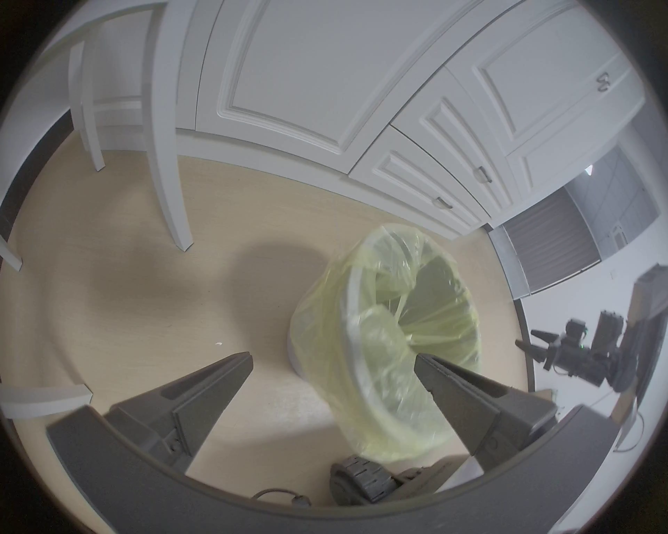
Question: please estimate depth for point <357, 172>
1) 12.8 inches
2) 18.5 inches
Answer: 2)

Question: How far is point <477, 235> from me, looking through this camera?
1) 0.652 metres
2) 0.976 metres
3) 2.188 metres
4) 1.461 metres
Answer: 4)

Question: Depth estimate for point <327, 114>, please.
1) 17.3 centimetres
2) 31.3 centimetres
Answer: 2)

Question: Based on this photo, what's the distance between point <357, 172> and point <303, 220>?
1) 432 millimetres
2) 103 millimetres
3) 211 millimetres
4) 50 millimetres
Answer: 3)

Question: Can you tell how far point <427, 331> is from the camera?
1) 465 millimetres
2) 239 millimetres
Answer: 2)

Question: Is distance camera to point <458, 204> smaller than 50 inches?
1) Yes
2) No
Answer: 1)

